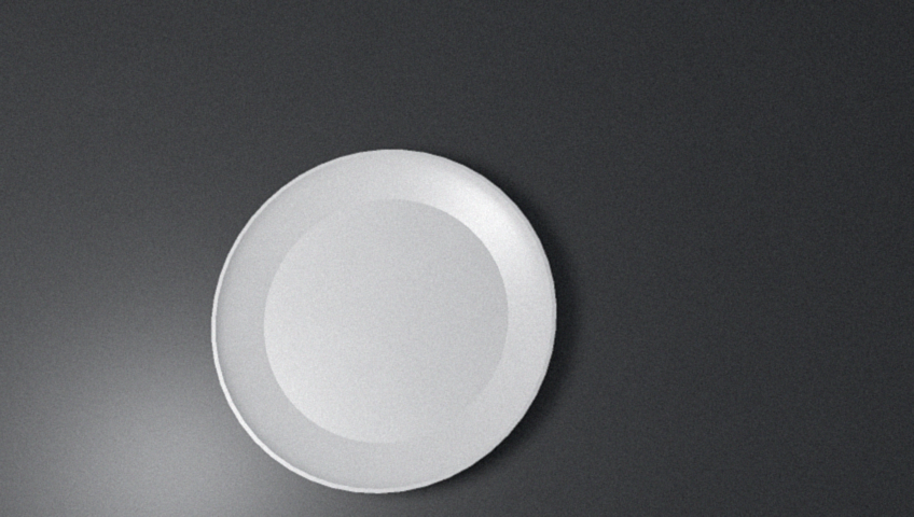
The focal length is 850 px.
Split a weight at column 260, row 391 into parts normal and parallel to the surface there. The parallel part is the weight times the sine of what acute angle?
Approx. 22°.
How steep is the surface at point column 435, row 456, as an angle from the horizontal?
Approx. 23°.
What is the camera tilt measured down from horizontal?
Approx. 73°.
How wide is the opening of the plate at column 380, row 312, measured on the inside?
Approx. 0.207 metres.
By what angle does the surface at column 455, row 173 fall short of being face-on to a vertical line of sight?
Approx. 33°.
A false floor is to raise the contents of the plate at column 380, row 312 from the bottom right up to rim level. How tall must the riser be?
Approx. 0.013 metres.
